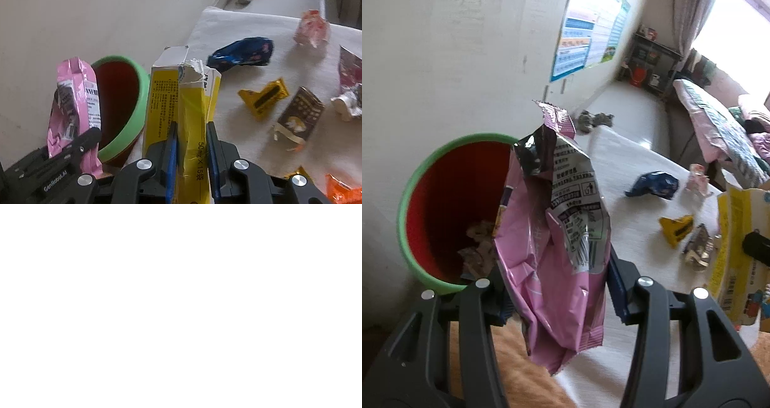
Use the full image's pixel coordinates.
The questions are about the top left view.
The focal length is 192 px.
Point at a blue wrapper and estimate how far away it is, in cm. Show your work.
Pixel: (240, 55)
Edge pixels: (237, 40), (241, 65)
Apparent span = √((241 − 237)² + (65 − 40)²) = 25 px
True span ≈ 4.2 cm
Depth = focal length × true span ÷ apparent span = 192 × 4.2 ÷ 25 = 32.3 cm
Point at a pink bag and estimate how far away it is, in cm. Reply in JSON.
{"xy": [73, 102], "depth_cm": 18.4}
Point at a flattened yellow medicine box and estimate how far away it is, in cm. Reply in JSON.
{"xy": [187, 108], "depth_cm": 10.1}
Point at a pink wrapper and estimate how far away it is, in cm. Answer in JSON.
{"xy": [312, 28], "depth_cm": 28.4}
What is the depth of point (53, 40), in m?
0.408
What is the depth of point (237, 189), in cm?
6.7
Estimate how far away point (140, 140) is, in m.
0.308
